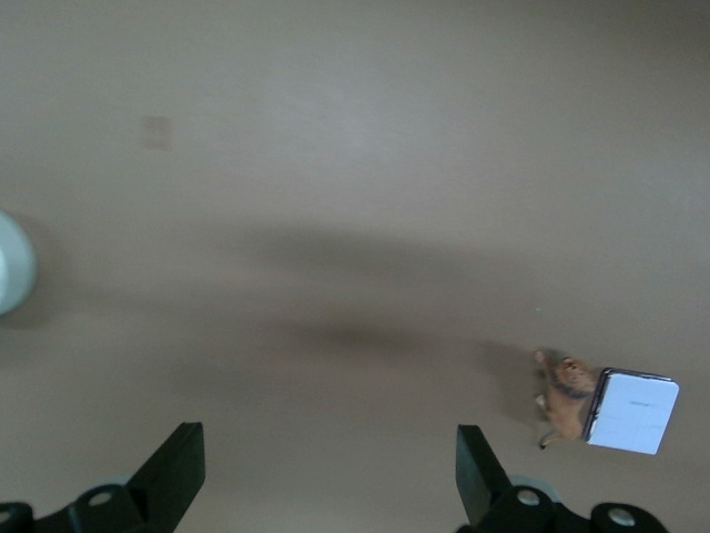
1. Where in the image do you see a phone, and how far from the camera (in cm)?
(630, 412), 44.3 cm
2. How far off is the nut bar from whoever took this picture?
There isn't a nut bar in this view.
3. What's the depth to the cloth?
No cloth in view, so I can't say.
